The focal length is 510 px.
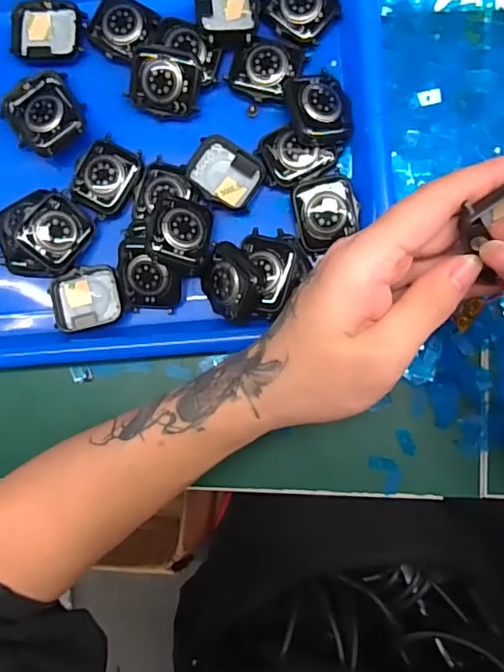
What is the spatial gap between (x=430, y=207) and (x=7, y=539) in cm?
26.4

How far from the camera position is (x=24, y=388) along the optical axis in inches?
13.88

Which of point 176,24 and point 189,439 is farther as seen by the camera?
point 176,24

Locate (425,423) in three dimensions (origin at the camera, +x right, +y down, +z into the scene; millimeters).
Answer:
(107, 53, 312)

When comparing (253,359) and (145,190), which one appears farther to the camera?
(145,190)

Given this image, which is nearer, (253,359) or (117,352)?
(253,359)

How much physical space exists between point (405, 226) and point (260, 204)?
14.1 cm

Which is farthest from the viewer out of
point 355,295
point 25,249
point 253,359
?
point 25,249

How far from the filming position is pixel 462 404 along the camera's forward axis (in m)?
0.310

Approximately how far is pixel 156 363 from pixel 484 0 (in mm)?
305

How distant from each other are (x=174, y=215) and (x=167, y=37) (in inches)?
4.50

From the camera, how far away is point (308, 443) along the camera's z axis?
1.032 feet

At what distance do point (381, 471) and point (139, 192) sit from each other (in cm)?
22.8

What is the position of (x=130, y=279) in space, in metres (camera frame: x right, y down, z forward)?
(-0.073, -0.034, 0.306)

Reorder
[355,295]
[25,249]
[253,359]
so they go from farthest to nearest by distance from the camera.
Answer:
1. [25,249]
2. [253,359]
3. [355,295]

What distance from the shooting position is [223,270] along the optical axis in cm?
29.5

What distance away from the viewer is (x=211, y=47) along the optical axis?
12.17 inches

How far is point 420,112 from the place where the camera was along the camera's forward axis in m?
0.311

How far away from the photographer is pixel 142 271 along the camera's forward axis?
0.303 m

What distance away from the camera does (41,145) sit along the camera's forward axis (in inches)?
12.02

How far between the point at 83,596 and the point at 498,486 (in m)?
0.987

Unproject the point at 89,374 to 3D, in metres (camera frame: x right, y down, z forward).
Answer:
(-0.105, 0.025, 0.328)

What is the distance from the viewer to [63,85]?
0.320m
